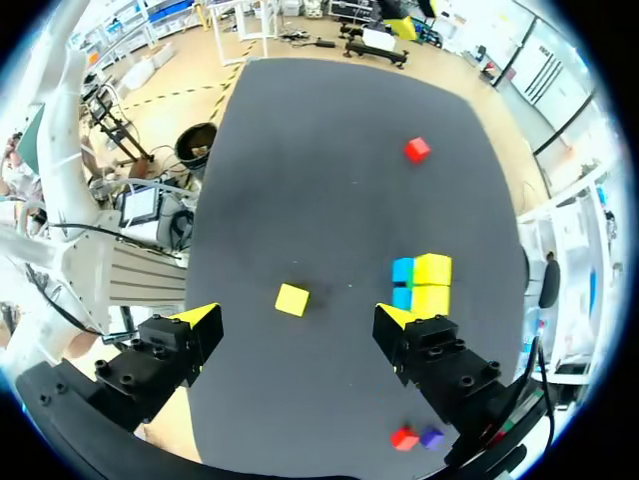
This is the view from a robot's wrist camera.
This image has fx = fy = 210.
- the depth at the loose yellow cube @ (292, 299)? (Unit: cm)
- 23.0 centimeters.
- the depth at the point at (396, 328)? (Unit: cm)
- 8.0 centimeters.
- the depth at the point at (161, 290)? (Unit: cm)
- 53.1 centimeters.
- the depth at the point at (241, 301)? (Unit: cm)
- 25.6 centimeters.
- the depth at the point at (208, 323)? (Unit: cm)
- 8.8 centimeters.
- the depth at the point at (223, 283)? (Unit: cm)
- 26.1 centimeters.
